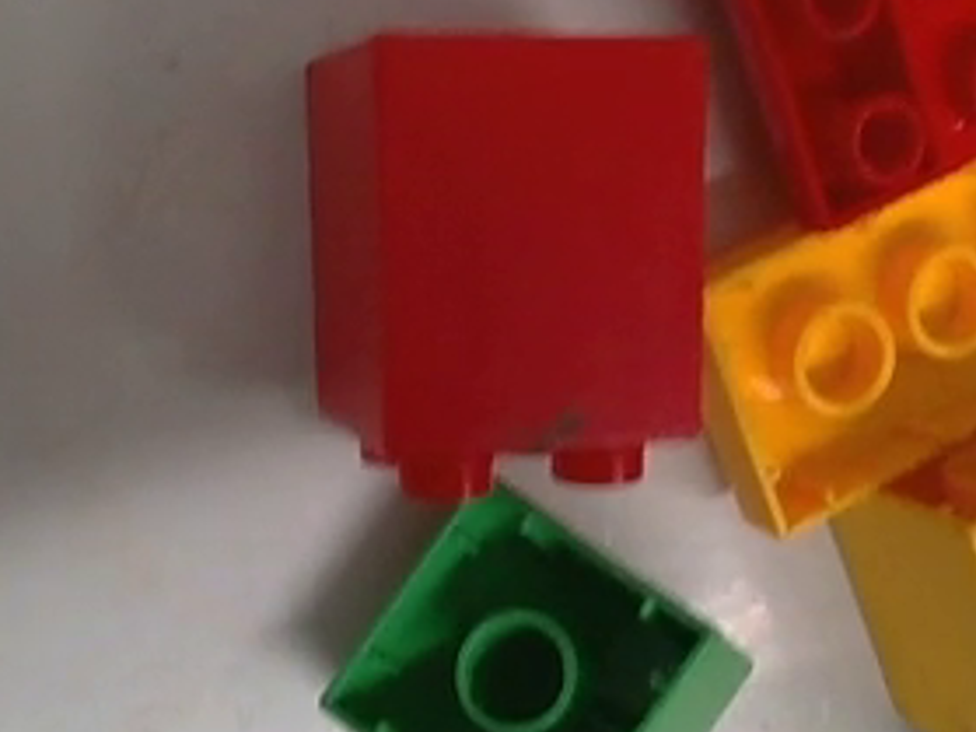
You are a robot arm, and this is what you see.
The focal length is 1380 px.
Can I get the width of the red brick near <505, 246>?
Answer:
My estimate is 1.5 in.
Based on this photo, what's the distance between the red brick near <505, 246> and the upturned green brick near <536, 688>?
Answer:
roughly 2.0 in
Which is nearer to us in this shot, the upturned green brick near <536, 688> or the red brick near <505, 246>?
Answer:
Should be the red brick.
